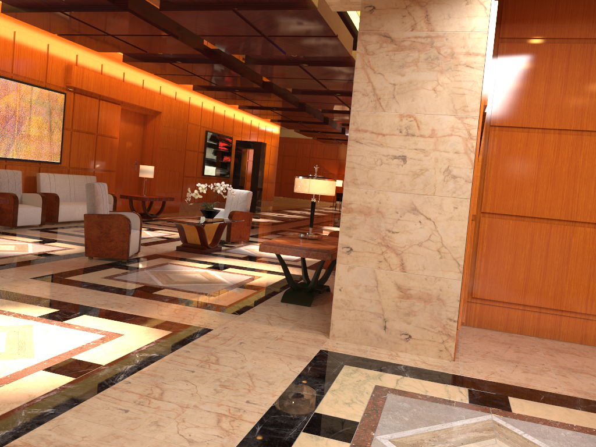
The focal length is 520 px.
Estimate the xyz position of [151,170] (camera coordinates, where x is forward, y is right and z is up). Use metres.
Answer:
(12.28, -3.49, 0.76)

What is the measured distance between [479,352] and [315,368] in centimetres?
148

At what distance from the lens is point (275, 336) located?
13.2ft

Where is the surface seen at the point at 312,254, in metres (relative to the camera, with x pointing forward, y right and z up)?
(4.84, 0.14, -0.48)

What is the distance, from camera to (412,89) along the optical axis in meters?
3.85

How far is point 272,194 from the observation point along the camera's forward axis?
910 inches

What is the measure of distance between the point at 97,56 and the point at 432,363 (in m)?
10.4

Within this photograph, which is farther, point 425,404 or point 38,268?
point 38,268

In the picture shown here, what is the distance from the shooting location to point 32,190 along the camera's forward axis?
9.97 meters

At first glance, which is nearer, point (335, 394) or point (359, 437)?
point (359, 437)

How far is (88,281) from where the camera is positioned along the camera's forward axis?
17.3 ft

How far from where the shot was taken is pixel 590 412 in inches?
121

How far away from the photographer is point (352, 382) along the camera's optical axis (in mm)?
3204

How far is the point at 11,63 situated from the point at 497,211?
8698 mm

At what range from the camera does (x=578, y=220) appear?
4.54 m

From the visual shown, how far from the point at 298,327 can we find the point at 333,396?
135 cm

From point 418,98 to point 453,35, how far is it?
507mm

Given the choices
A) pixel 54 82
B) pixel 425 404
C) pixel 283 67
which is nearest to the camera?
pixel 425 404

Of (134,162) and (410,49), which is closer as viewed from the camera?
(410,49)

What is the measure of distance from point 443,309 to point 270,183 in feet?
63.1

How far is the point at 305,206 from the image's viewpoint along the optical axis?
2654cm

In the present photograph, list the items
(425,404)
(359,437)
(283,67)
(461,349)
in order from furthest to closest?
(283,67) → (461,349) → (425,404) → (359,437)

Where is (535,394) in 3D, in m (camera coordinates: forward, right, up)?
(3.29, 1.51, -1.22)
